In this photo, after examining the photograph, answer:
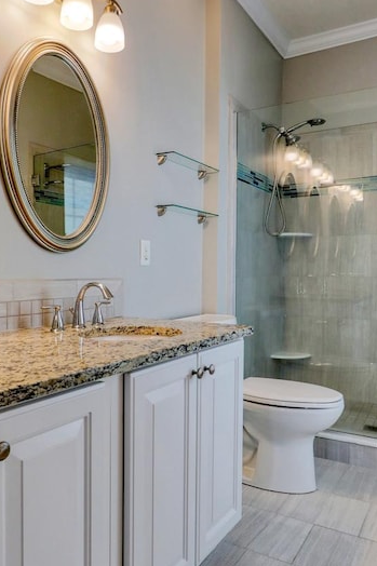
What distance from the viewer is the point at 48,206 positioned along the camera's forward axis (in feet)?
5.23

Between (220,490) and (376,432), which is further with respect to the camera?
(376,432)

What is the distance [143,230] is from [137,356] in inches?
44.1

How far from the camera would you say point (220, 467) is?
5.20ft

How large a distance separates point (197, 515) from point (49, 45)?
61.1 inches

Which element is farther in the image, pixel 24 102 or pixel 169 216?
pixel 169 216

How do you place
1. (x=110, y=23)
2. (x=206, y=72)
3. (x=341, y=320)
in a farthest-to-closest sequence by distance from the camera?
(x=341, y=320), (x=206, y=72), (x=110, y=23)

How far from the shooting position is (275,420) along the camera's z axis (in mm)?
2265

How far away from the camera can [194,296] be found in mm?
2593

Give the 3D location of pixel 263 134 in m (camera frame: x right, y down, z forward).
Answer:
(0.45, -0.93, 3.15)

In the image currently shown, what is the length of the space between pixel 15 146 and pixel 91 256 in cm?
51

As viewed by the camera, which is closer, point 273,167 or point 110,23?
point 110,23

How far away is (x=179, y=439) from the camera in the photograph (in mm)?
1321

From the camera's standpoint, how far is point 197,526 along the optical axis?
1436 millimetres

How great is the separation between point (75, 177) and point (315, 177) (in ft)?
6.48

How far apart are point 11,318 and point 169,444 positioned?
607 millimetres

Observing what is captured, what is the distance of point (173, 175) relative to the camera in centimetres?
237

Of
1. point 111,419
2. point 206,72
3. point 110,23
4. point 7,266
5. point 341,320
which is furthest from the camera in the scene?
point 341,320

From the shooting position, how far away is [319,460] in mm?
2750

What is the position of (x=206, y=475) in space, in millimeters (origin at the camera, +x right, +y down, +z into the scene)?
(50, 588, 1485)

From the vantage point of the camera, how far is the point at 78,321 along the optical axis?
1610 millimetres

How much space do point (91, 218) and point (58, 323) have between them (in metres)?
0.46

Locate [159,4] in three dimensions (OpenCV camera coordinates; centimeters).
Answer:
(-14, -127, 226)
